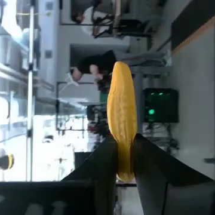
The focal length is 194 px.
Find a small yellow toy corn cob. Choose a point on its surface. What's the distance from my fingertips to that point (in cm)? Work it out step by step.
Where the fingertips would meet: at (123, 143), depth ≈ 11.0 cm
Small yellow toy corn cob: at (121, 116), depth ≈ 10.1 cm
Ahead = object depth − fingertip depth = 10.1 − 11.0 = -0.9 cm
Right of the fingertips ≈ -0.2 cm
Down from the fingertips ≈ -1.5 cm
Distance = √(ahead² + right² + down²) = √((-0.9)² + (-0.2)² + (-1.5)²) = 1.8 cm
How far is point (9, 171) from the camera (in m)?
3.48
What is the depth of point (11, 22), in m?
3.47
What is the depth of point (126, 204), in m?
2.49
